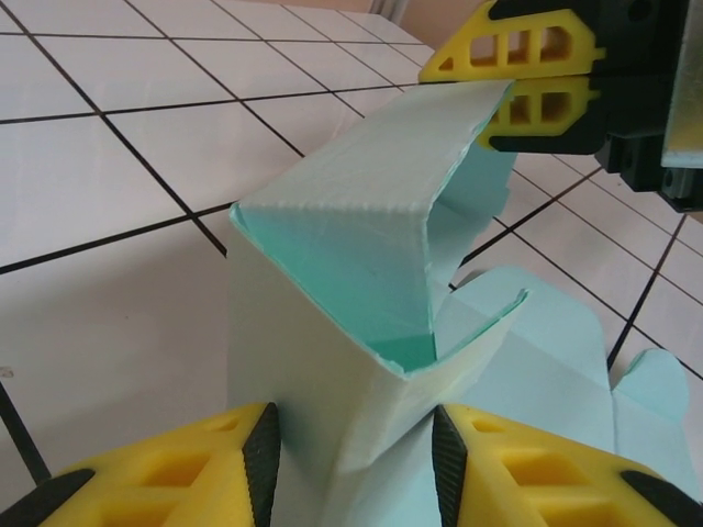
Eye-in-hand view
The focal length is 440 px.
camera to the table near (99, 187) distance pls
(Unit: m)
0.214 m

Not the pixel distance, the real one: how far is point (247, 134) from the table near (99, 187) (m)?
0.109 m

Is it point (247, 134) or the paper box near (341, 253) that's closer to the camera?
The paper box near (341, 253)

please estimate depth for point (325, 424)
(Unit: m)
0.078 m

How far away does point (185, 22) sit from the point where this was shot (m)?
0.390 m

